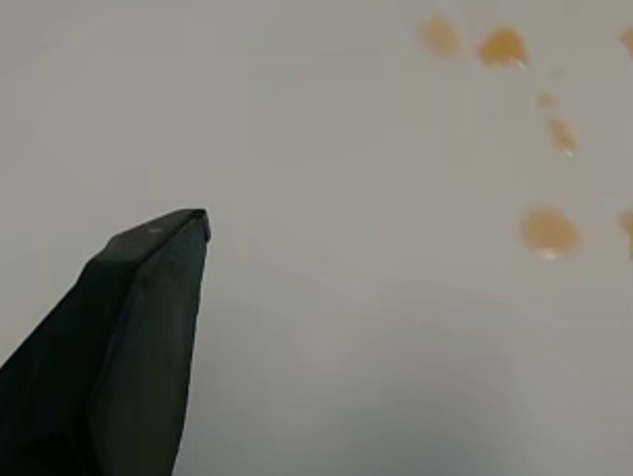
Checking: how far is pixel 125,435 from my camera right now? A rough figure will do. Don't use digits.
four inches
distance from camera to pixel 125,412? A rough figure will do. Don't use digits.
four inches
Tell me how far into the scene pixel 5,427 sits, measured from the camera. A rough figure will do. Don't use digits.
three inches
does the camera sit more than 2.4 inches from pixel 87,439
True or false?
true
